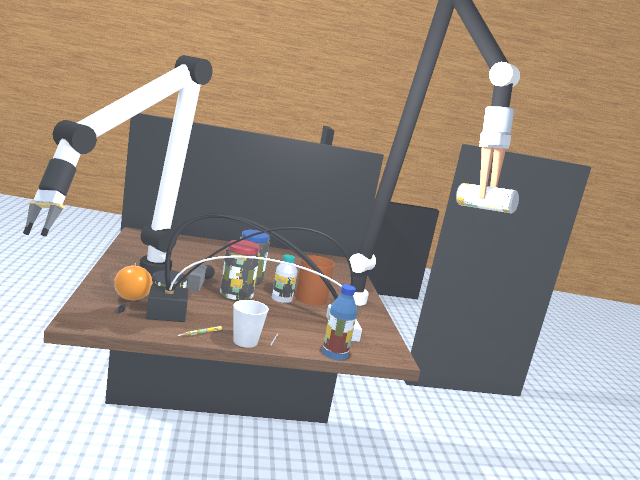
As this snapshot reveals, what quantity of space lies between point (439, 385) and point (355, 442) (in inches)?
25.36

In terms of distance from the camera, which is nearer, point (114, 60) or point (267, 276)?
point (267, 276)

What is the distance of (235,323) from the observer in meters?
1.209

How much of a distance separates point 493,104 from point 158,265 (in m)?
0.912

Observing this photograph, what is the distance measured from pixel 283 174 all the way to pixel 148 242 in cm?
54.3

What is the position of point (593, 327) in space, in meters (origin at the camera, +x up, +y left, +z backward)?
(-0.570, -1.782, -3.741)

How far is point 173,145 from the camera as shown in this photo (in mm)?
1445

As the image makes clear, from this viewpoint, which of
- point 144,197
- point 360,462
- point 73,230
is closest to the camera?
point 144,197

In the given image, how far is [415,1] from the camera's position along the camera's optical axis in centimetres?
384.1

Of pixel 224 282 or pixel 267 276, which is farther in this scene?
pixel 267 276

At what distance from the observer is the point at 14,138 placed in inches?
161.49

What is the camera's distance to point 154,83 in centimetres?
136.5

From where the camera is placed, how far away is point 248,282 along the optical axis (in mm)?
1433

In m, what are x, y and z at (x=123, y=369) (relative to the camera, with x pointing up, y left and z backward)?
(-0.451, 0.684, -1.999)

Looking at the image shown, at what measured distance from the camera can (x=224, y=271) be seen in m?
1.436

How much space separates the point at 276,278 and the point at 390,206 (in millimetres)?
2052

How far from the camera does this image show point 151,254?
1497 mm

